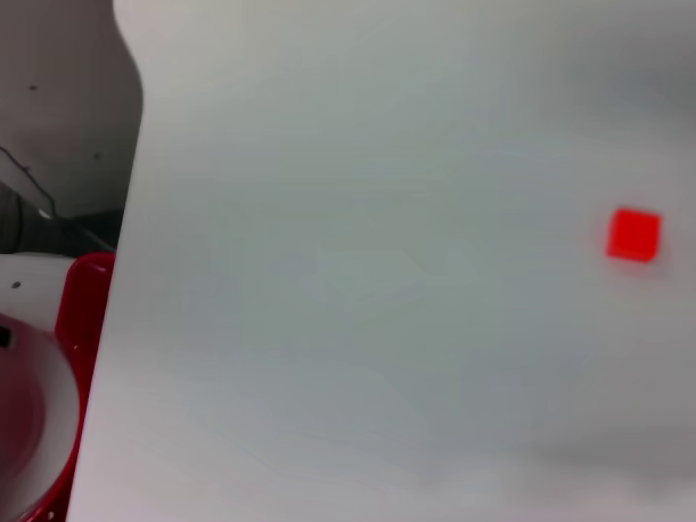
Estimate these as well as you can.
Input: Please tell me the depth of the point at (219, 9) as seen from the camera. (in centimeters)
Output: Depth: 30.9 cm.
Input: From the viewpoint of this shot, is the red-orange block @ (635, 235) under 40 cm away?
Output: Yes
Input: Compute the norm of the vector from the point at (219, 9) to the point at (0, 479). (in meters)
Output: It comes to 0.592 m.
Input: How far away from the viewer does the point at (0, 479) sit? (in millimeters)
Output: It's 704 mm away.
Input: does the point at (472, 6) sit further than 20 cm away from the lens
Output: Yes
